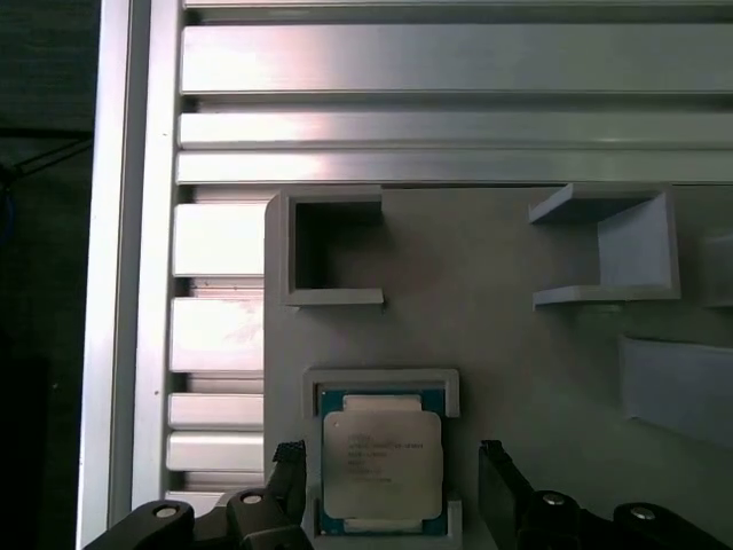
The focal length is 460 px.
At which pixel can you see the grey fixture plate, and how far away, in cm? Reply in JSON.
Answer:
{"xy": [481, 311], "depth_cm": 18.1}

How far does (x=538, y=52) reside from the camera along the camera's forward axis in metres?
0.195

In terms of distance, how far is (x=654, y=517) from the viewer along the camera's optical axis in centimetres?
9.7

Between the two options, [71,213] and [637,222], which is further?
[71,213]

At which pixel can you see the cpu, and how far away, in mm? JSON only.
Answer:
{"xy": [380, 470], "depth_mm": 162}

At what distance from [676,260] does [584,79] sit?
0.315ft

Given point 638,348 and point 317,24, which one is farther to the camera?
point 317,24

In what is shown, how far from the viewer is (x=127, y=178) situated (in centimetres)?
19.6

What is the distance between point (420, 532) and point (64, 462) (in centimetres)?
114.6

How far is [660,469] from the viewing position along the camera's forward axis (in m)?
0.175

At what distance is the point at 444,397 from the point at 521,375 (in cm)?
3.5

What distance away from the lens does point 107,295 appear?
0.627 feet

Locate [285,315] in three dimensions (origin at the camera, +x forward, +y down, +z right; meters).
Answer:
(0.183, 0.014, -0.032)

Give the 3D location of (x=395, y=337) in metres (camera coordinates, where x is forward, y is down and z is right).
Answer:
(0.181, 0.023, 0.012)

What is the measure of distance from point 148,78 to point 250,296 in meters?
0.107

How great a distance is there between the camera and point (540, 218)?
0.571 ft

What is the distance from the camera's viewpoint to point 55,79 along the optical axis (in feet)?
3.626

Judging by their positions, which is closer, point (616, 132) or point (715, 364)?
point (715, 364)

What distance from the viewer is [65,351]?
1037 mm
